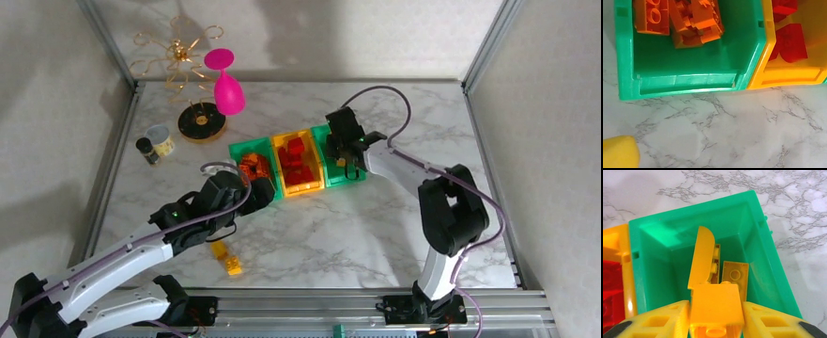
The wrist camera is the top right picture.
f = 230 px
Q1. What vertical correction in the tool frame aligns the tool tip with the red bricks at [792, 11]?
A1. Up by 0.008 meters

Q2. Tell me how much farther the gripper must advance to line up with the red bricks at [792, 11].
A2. 0.218 meters

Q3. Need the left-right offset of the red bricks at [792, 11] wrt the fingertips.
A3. Right by 0.050 meters

